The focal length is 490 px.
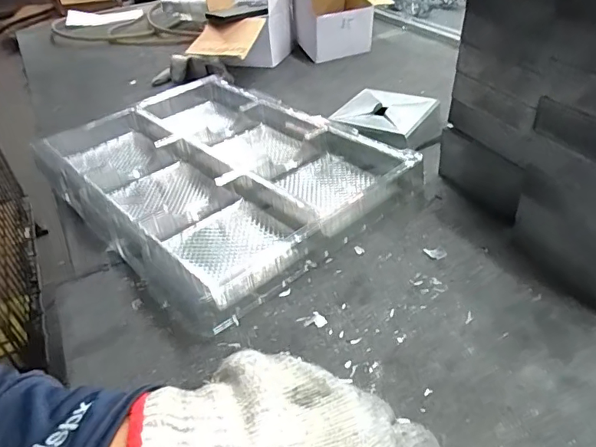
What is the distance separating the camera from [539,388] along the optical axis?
1.269 ft

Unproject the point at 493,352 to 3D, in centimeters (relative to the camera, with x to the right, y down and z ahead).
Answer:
(16.7, 11.0, 41.7)

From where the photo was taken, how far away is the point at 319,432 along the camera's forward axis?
21.7cm

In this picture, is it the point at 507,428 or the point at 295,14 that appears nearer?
the point at 507,428

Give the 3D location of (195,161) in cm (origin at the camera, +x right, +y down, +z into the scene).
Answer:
(-15.1, -9.2, 72.1)

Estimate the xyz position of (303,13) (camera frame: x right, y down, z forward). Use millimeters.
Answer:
(11, -434, 994)

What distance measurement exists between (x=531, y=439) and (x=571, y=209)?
0.20 meters

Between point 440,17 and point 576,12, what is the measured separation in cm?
81.0

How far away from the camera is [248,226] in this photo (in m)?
0.57

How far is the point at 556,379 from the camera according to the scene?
0.39 meters

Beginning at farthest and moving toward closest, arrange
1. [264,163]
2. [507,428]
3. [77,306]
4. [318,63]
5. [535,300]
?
[318,63], [264,163], [77,306], [535,300], [507,428]

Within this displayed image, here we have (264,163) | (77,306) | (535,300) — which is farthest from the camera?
(264,163)

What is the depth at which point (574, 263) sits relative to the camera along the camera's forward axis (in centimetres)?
45.1

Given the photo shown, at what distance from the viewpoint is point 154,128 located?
0.79 m

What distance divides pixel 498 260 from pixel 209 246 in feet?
1.02

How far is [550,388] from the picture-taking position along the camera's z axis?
386 mm

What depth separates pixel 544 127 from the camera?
0.42 meters

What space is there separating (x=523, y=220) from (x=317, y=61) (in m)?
0.60

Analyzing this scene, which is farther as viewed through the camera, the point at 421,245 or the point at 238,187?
the point at 238,187

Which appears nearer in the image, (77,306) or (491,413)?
(491,413)

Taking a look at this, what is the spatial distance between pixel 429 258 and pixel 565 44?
236 mm

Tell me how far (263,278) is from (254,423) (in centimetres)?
29.2

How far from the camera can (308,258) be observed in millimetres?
528
